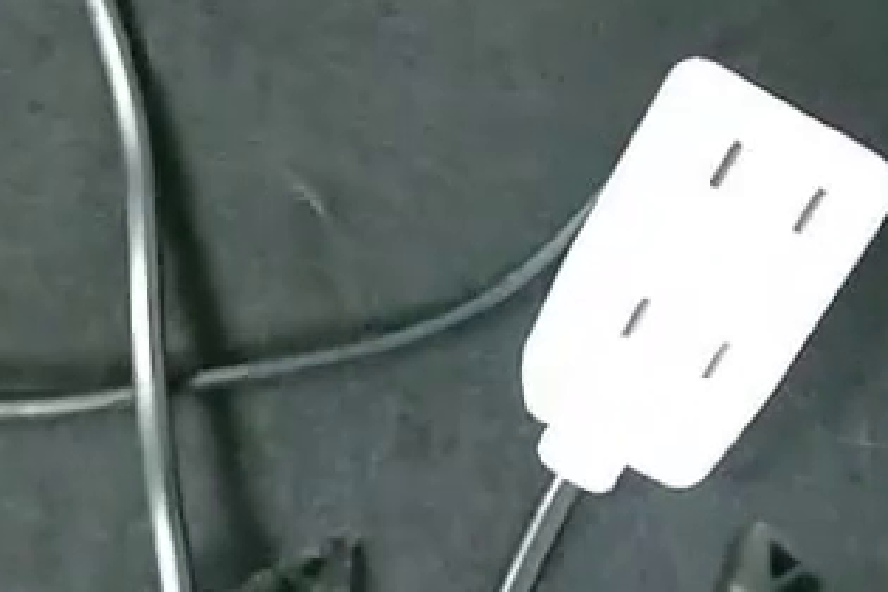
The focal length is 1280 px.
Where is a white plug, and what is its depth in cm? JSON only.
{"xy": [734, 224], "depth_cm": 15.3}
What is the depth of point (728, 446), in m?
0.180
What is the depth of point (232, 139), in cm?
18.2
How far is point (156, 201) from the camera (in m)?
0.184
